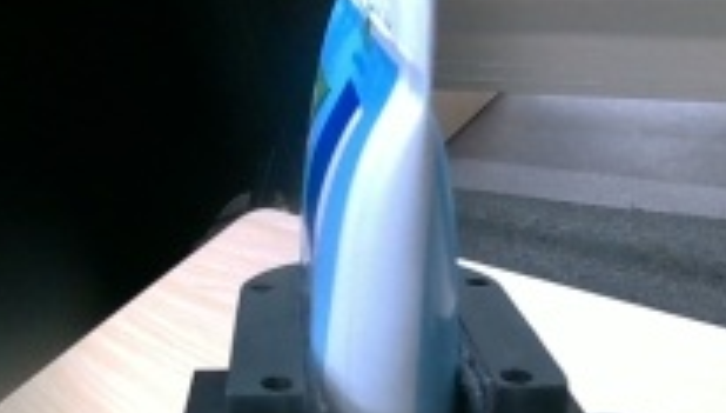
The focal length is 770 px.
<question>How far into the scene is the tube seen at (x=378, y=298), counting from the camera?
[a] 6.2 inches
[b] 3.2 inches</question>
<answer>[b]</answer>
<question>Depth to pixel (x=410, y=337), please.
[a] 3.2 inches
[b] 13.7 inches
[c] 6.7 inches</question>
<answer>[a]</answer>
<question>Which one's further back, pixel (x=251, y=100) or pixel (x=414, y=19)?
[a] pixel (x=251, y=100)
[b] pixel (x=414, y=19)</question>
<answer>[a]</answer>
<question>Checking: how far is pixel (x=311, y=1) from the tube seen at (x=378, y=298)?
[a] 282.2 inches
[b] 129.5 inches
[c] 59.4 inches</question>
<answer>[c]</answer>
<question>Camera-to-pixel (x=311, y=1) range?
[a] 60.3 inches
[b] 33.7 inches</question>
<answer>[a]</answer>
